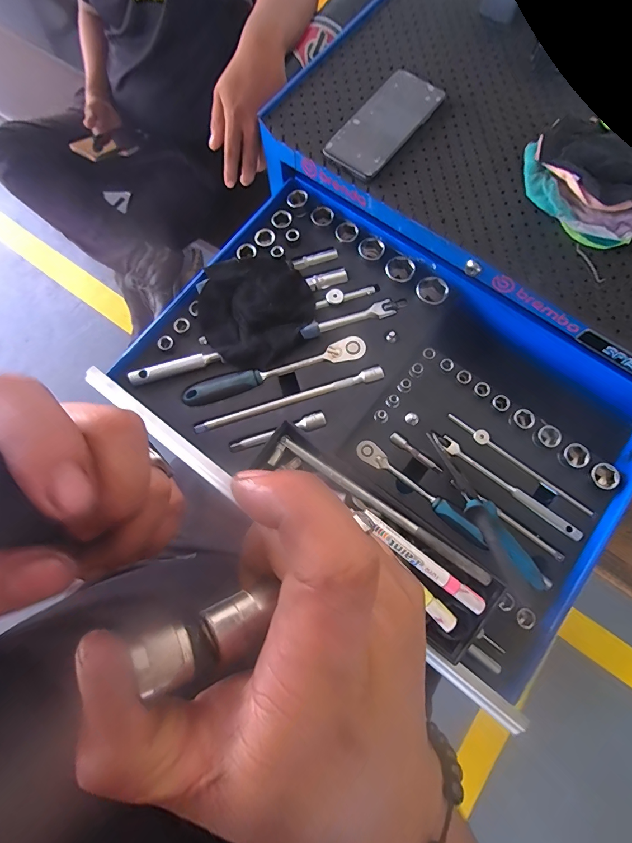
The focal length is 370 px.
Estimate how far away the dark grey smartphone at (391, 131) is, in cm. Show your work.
Edges: (424, 81), (343, 168)
Actual size parallel to the image plane ≈ 14.9 cm
Apparent size = √((424 - 343)² + (168 - 81)²) = 119 px
Depth = focal length × actual size / apparent size = 370 × 14.9 / 119 = 46.3 cm
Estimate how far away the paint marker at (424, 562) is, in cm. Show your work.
Edges: (364, 515), (484, 609)
Actual size parallel to the image plane ≈ 14.7 cm
Apparent size = √((484 - 364)² + (609 - 515)²) = 152 px
Depth = focal length × actual size / apparent size = 370 × 14.7 / 152 = 35.8 cm
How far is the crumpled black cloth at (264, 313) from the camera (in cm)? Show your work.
Edges: (197, 311), (315, 311)
Actual size parallel to the image plane ≈ 15.8 cm
Apparent size = 315 - 197 = 118 px
Depth = focal length × actual size / apparent size = 370 × 15.8 / 118 = 49.5 cm
